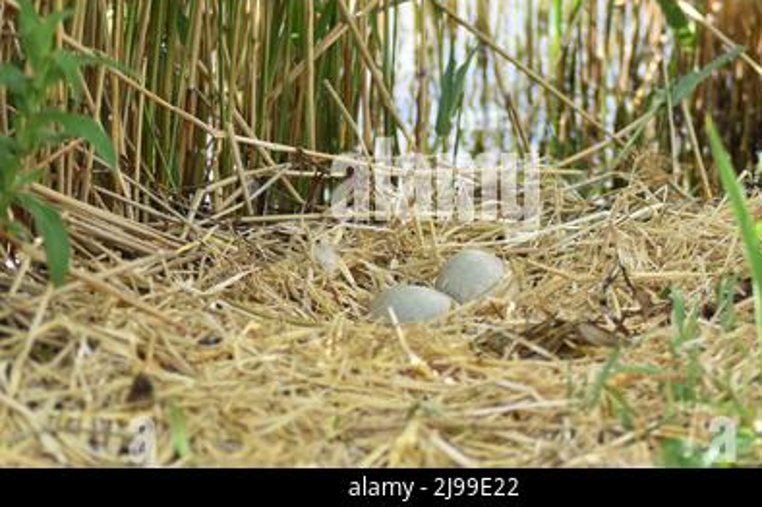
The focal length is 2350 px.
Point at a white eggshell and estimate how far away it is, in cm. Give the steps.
Position in the image: (410, 304)
Edges: (370, 306), (453, 302)
Size in the image = sqrt((453 - 370)^2 + (306 - 302)^2) = 83 px
Physical size ≈ 10.5 cm
Depth = focal length * physical size / size in the image = 2350 * 10.5 / 83 = 297.3 cm
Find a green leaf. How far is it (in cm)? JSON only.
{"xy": [761, 279], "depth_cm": 256.3}
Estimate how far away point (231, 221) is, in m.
3.282
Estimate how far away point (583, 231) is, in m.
3.338
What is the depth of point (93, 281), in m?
2.708
